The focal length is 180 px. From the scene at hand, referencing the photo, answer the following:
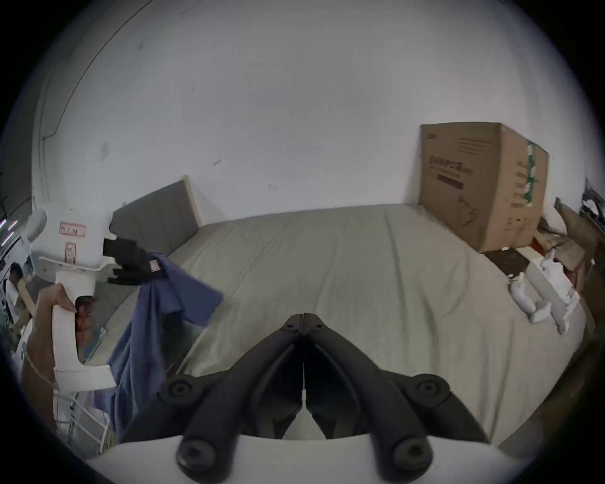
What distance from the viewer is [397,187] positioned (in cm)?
96.4

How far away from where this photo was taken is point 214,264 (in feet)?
2.185

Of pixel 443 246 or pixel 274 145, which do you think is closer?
pixel 443 246

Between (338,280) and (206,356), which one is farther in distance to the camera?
(338,280)

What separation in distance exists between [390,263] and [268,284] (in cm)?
38.6

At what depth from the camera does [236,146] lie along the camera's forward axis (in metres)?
0.913

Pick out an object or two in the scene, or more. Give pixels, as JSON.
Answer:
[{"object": "brown cardboard box", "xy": [484, 184]}]

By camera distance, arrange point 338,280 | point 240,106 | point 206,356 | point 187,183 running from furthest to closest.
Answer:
point 187,183
point 240,106
point 338,280
point 206,356

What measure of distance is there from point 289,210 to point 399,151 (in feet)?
2.486

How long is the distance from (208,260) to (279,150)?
2.258 ft

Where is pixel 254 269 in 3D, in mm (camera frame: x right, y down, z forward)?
(-166, 93, 602)

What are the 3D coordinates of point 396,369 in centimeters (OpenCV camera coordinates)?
(17.6, 23.8, 25.0)

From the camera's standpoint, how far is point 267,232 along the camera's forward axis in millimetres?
863

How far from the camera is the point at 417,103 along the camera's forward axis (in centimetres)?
68.1

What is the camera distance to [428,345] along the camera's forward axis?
0.271 meters

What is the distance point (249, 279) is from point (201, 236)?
632 millimetres

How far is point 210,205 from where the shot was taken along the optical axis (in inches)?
43.64

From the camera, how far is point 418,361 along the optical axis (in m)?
0.249
